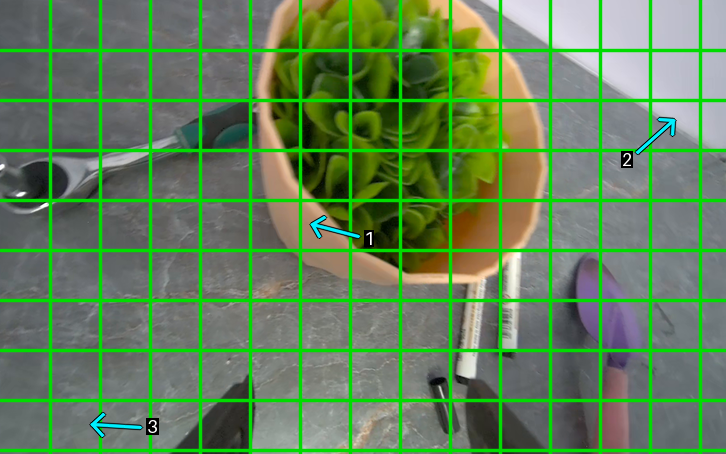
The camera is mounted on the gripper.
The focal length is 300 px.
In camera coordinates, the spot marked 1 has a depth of 11 cm.
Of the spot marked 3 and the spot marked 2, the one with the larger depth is the spot marked 2.
